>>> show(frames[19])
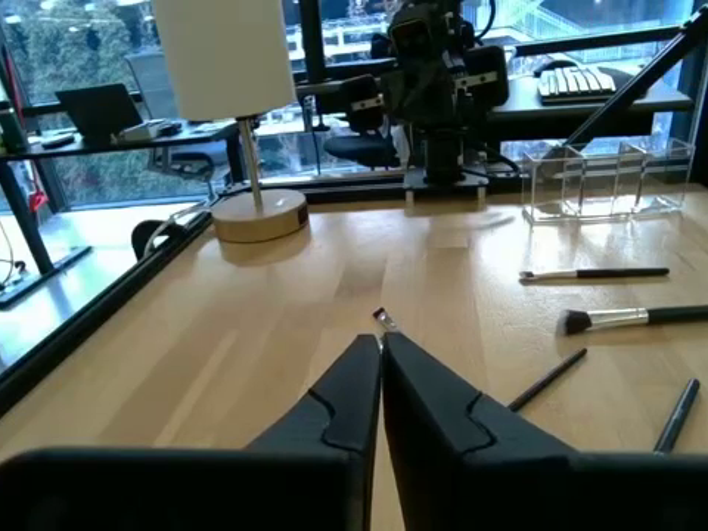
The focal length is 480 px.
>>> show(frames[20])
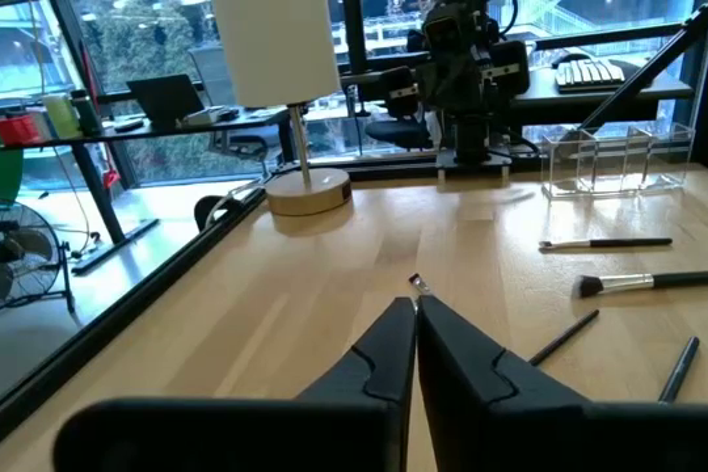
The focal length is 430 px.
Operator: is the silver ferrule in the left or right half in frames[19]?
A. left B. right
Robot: B.
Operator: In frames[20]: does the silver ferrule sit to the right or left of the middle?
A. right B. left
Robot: A.
